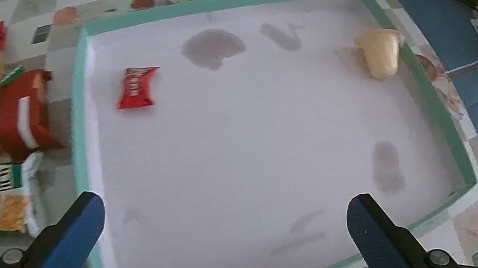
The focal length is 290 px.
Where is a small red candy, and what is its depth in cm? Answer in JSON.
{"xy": [134, 96], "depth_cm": 21.4}
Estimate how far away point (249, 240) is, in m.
0.179
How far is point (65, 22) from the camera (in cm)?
26.9
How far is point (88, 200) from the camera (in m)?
0.092
